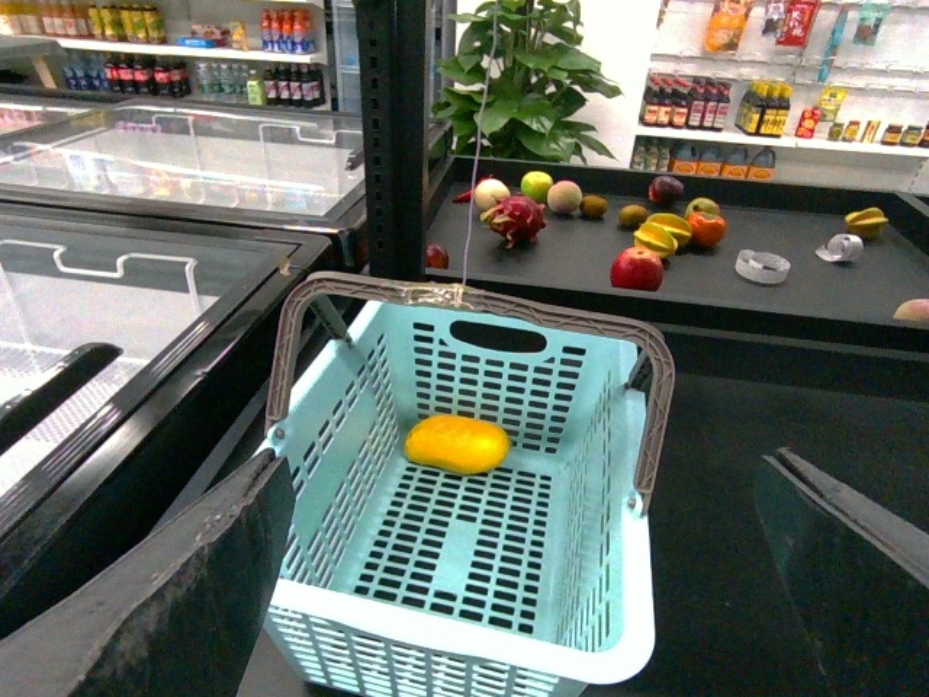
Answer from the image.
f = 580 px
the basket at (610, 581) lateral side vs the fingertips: right
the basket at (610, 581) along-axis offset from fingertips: 17.0 centimetres
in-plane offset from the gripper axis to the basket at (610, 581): 8.4 centimetres right, 24.4 centimetres down
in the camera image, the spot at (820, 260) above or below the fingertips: above
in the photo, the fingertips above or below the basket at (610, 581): above
